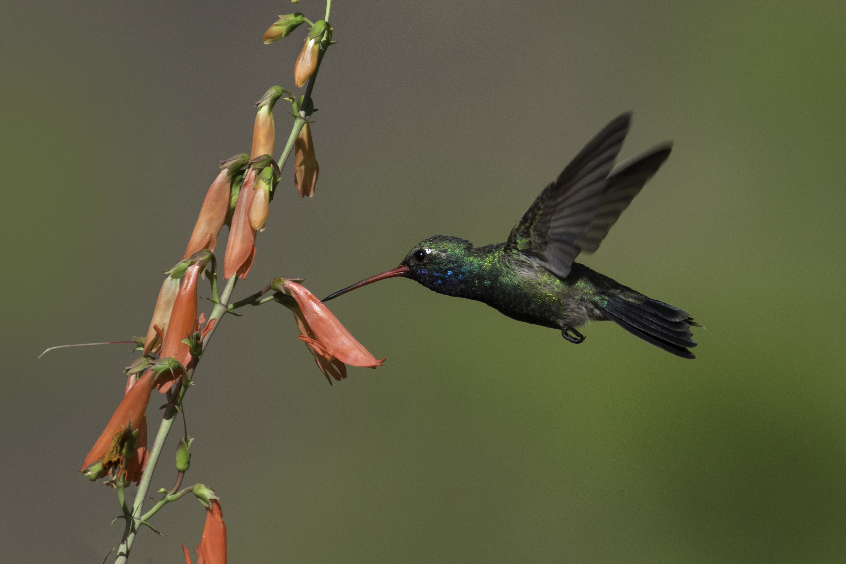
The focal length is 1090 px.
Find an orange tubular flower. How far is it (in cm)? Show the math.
Location: (181, 324)
Edges: (162, 392), (198, 261)
Size in the image = √((198 − 162)² + (392 − 261)²) = 136 px
True size ≈ 3.2 cm
Distance = focal length × true size / size in the image = 1090 × 3.2 / 136 = 25.6 cm
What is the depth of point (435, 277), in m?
0.329
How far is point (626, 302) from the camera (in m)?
0.349
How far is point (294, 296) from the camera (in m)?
0.269
